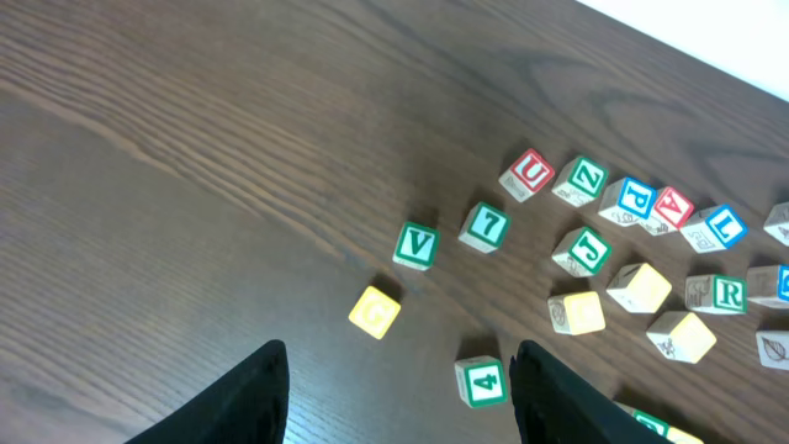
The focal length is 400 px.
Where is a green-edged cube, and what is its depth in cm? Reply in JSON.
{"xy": [477, 370], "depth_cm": 30.2}
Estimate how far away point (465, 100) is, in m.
0.381
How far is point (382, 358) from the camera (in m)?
0.326
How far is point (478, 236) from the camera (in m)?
0.323
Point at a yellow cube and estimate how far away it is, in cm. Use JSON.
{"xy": [374, 313], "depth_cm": 30.4}
